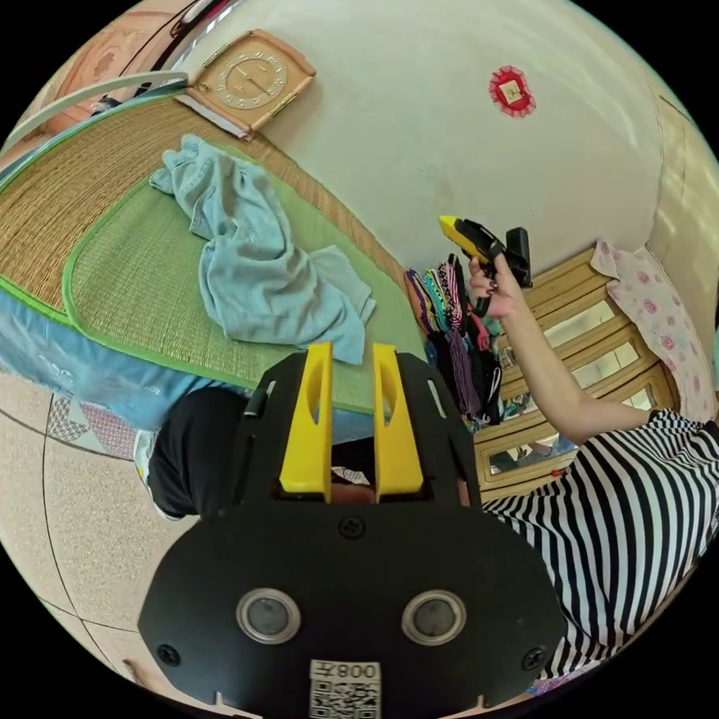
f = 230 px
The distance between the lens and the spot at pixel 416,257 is 1.63 m.
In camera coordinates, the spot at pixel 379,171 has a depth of 1.01 m.
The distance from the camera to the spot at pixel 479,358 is 1.64 m.
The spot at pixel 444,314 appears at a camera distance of 1.41 m.
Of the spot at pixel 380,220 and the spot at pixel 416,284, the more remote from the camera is the spot at pixel 416,284.
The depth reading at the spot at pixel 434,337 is 1.39 m.
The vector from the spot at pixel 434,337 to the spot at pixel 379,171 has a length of 1.02 m.
